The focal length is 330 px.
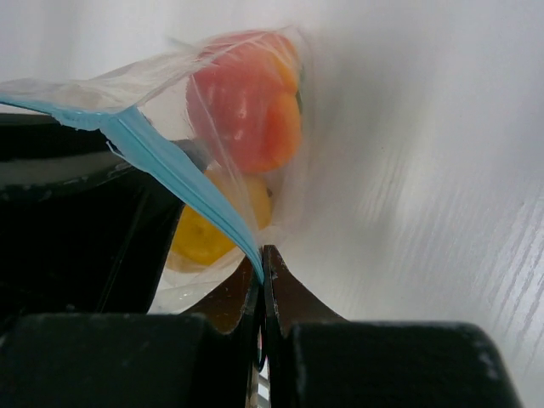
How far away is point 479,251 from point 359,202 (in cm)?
7.1

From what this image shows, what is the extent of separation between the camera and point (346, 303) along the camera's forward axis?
8.61 inches

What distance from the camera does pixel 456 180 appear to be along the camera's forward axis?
18.6 cm

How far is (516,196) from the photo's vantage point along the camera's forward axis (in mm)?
173

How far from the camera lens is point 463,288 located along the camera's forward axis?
7.33 inches

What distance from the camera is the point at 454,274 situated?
0.188m

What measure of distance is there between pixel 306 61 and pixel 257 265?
16.3 centimetres

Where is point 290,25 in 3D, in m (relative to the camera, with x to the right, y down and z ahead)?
(0.013, -0.126, 0.229)

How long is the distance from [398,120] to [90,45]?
1.010 ft

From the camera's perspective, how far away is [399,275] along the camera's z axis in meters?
0.202

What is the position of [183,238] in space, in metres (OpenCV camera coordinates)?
(-0.054, 0.019, 0.201)

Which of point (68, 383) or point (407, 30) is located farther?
point (407, 30)

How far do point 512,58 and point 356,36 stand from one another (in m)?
0.086

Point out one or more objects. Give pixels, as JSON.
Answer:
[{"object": "tomato", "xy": [246, 102]}]

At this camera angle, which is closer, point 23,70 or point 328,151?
point 328,151

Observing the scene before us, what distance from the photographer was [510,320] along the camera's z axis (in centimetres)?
17.7

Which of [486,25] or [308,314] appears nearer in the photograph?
[308,314]

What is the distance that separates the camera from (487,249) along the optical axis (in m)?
0.180
